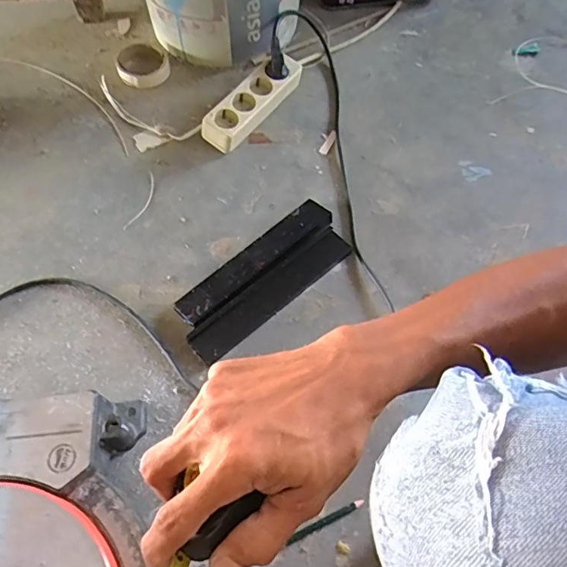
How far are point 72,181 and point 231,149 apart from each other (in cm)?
24.6

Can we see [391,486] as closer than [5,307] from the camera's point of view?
Yes

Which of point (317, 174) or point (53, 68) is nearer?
point (317, 174)

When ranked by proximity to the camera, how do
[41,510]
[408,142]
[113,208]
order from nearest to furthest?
[41,510] < [113,208] < [408,142]

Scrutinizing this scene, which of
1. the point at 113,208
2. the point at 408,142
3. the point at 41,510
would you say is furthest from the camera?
the point at 408,142

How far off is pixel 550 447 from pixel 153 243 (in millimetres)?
610

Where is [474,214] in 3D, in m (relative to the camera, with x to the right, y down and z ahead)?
(0.270, -0.098, 0.741)

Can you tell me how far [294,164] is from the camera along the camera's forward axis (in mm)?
792

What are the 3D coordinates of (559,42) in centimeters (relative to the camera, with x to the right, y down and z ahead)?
(47.3, -41.3, 90.1)

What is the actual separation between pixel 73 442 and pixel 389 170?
1.869 feet

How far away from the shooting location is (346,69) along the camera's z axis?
0.90 metres

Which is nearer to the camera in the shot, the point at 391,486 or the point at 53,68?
the point at 391,486

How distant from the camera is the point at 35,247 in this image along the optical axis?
70.3cm

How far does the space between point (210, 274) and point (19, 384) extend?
0.27 m

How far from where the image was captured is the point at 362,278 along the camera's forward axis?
693mm

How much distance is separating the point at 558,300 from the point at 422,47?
0.73 m

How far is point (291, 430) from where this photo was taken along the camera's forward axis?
10.57 inches

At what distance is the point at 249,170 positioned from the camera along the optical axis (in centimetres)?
78.1

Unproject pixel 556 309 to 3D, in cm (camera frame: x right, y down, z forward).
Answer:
(16.8, 1.6, 32.4)

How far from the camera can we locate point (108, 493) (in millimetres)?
508

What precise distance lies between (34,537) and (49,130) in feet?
2.00

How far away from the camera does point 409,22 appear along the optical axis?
3.095ft

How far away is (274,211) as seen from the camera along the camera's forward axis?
747 millimetres
